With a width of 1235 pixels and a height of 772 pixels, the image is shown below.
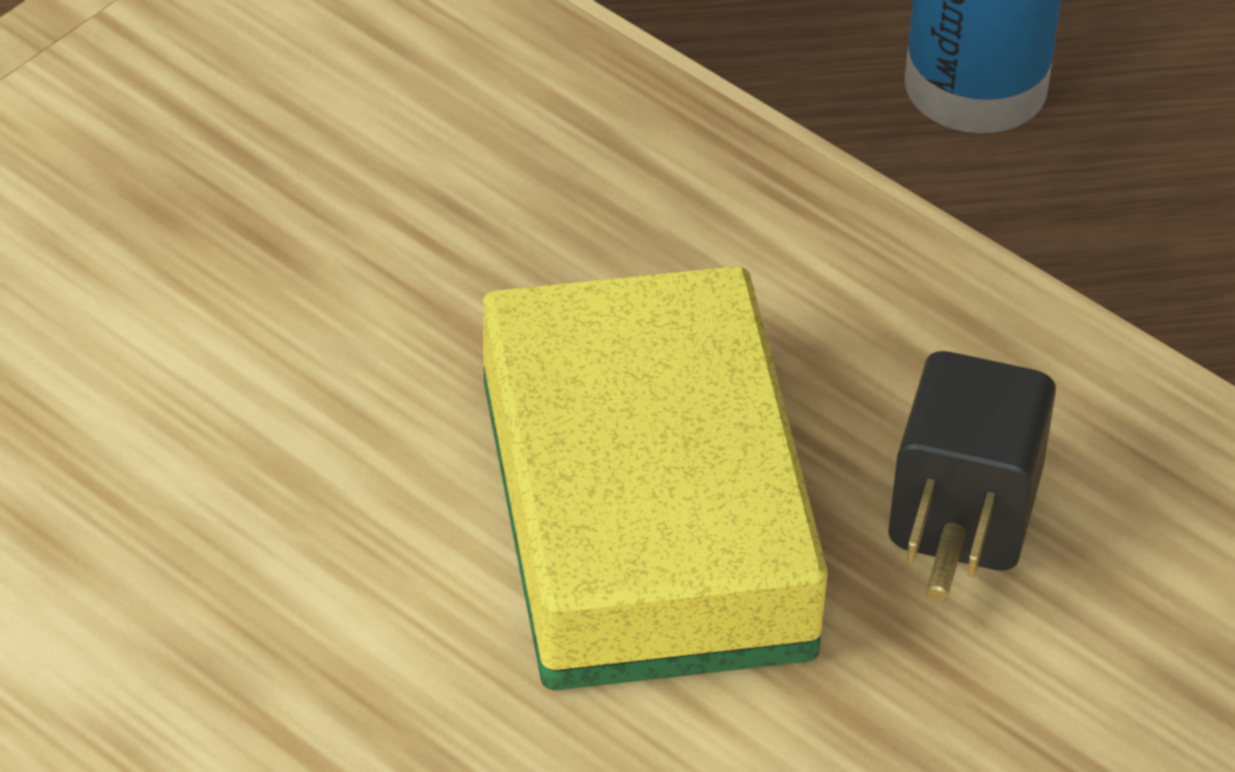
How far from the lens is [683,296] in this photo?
32.86 inches

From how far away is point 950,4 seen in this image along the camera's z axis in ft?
4.07

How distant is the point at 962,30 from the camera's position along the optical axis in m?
1.25

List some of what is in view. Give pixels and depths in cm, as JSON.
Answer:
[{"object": "plug", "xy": [970, 464], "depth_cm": 80.0}]

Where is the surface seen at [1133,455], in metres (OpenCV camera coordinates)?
(0.112, 0.015, 0.845)

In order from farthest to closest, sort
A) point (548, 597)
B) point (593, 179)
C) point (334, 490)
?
point (593, 179) > point (334, 490) > point (548, 597)

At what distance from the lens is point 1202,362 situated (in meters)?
1.21

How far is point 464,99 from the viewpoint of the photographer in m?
0.92

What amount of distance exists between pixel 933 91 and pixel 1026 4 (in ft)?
0.16

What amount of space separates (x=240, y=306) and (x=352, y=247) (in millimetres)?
31

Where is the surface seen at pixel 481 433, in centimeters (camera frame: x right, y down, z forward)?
(-2.9, 1.0, 84.5)

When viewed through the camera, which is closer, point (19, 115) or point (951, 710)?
point (951, 710)

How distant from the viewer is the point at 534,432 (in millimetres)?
807

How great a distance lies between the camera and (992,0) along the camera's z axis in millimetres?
1233

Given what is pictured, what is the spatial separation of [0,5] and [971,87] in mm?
326

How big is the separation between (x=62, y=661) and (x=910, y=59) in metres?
0.55

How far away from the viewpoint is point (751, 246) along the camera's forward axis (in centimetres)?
88.5

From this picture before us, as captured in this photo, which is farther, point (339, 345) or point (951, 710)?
point (339, 345)
